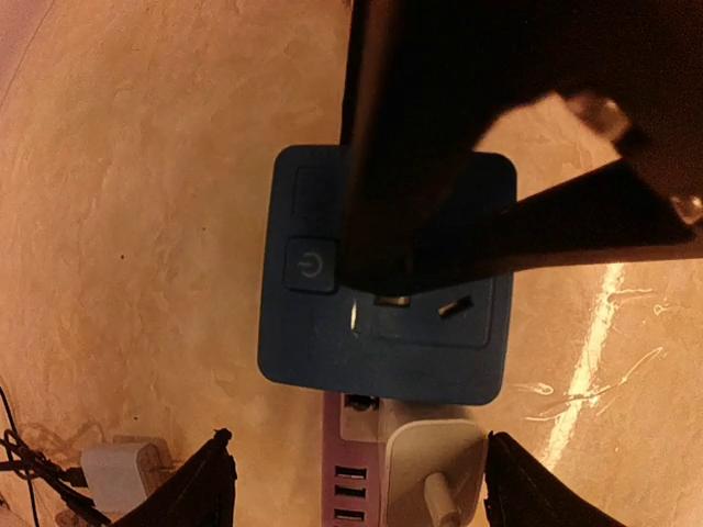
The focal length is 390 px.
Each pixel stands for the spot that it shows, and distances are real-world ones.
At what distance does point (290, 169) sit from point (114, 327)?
0.169 m

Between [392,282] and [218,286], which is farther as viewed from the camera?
[218,286]

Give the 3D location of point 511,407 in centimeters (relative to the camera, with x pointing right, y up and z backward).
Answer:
(7.4, -6.7, -16.2)

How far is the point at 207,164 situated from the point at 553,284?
0.612 ft

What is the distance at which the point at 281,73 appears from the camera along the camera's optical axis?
194mm

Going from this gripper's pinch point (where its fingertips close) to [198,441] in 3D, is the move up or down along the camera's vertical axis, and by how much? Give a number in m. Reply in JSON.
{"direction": "down", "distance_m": 0.047}

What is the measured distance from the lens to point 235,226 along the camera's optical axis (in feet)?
0.628

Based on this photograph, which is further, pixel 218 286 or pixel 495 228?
pixel 218 286

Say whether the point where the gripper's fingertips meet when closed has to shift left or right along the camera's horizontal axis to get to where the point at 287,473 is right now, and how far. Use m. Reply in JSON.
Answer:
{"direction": "left", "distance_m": 0.035}

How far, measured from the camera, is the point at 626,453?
0.148 m

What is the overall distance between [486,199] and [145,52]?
0.822 ft

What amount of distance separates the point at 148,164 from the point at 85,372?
141 mm

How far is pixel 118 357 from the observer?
0.200m

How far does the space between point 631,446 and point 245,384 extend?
8.00 inches

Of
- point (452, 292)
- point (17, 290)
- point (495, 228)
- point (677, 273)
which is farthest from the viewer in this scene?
point (17, 290)

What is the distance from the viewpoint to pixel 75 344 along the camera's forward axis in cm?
20.8

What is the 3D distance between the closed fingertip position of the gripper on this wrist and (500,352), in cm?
4.8

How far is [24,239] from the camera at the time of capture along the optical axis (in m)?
0.225

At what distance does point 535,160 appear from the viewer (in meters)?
0.168

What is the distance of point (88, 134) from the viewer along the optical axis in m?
0.218

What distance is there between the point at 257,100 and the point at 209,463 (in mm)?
180

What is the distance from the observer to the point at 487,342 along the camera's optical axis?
101 mm

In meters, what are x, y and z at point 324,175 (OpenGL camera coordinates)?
(-0.008, 0.025, -0.107)

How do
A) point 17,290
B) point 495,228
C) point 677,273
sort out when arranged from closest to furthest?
point 495,228 → point 677,273 → point 17,290

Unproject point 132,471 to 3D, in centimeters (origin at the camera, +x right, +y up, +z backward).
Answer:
(-11.9, -11.2, -16.5)

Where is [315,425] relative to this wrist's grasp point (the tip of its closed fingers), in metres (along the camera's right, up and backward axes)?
(-0.019, -0.028, -0.083)

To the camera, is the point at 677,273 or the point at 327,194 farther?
the point at 677,273
